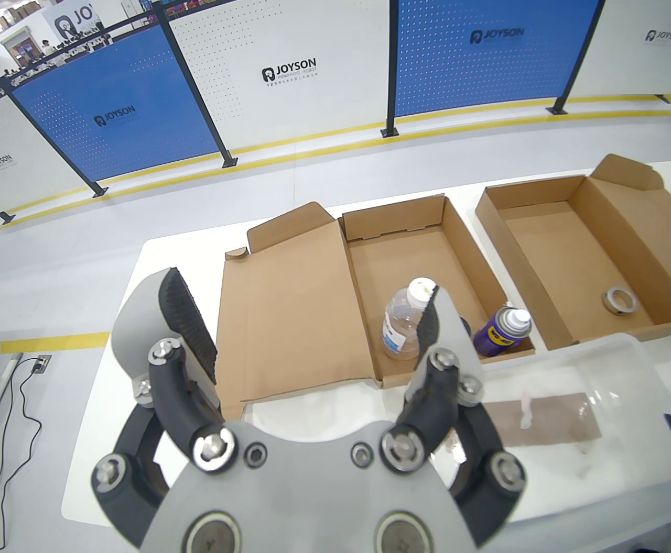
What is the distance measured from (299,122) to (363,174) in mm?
761

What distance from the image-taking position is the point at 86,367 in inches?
53.49

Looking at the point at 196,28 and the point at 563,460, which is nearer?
the point at 563,460

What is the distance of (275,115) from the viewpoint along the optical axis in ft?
6.757

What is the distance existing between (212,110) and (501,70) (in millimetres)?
2330

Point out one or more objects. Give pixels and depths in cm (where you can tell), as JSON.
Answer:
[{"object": "clear bottle", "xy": [401, 323]}, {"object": "blue spray can", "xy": [504, 330], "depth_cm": 31.2}, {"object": "metal ring", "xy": [618, 300]}]

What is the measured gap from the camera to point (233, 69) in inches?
69.42

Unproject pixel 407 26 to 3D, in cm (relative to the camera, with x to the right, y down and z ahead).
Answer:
(60.9, -171.8, 157.9)

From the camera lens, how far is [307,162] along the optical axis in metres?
2.146

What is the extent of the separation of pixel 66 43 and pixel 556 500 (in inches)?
121.75

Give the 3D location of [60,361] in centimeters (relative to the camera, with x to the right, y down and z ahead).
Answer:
(-156.8, 49.6, 141.1)

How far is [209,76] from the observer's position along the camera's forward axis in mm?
1788

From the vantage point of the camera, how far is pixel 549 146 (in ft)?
5.904

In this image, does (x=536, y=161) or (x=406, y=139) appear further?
(x=406, y=139)

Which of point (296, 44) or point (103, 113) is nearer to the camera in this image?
point (296, 44)

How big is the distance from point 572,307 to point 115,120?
2.999 meters

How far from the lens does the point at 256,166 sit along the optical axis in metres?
2.247

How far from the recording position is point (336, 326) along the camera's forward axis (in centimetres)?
39.1
